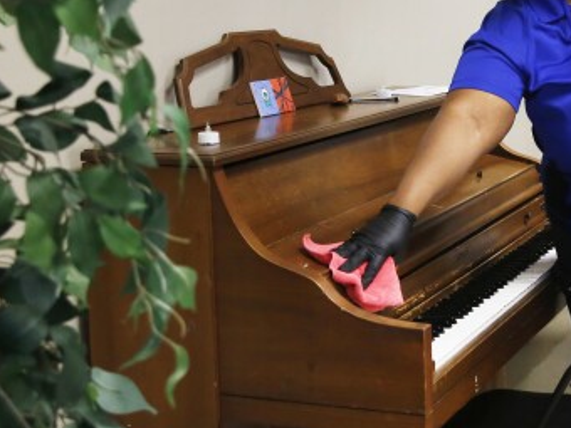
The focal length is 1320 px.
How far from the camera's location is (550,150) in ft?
8.37

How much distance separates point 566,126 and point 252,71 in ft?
2.37

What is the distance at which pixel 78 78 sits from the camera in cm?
125

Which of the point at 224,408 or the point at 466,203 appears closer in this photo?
the point at 224,408

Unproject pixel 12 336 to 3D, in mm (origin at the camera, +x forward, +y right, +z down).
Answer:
(1242, -247, 111)

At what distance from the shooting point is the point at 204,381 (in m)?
2.26

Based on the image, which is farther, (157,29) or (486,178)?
(486,178)

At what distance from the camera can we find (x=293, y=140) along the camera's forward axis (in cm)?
248

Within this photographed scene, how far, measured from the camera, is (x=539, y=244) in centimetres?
299

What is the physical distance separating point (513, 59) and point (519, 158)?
0.93 metres

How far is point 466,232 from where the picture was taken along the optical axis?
2.79 meters

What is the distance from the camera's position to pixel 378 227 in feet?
7.44

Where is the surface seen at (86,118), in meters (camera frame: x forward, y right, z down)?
(1.26, -0.18, -0.09)

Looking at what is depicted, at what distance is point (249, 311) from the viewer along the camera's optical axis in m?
2.20

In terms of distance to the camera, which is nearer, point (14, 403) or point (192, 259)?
point (14, 403)

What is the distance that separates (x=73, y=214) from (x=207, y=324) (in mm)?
1030

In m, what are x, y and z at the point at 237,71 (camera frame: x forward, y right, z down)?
(2.85, -0.10, -0.31)

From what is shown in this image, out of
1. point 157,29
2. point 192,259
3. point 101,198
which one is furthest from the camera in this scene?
point 157,29

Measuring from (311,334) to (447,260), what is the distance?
57 centimetres

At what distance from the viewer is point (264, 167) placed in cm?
243

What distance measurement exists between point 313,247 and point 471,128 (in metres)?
0.37

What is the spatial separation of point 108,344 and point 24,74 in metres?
0.48

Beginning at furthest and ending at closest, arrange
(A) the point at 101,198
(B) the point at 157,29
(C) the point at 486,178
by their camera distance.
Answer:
(C) the point at 486,178 → (B) the point at 157,29 → (A) the point at 101,198
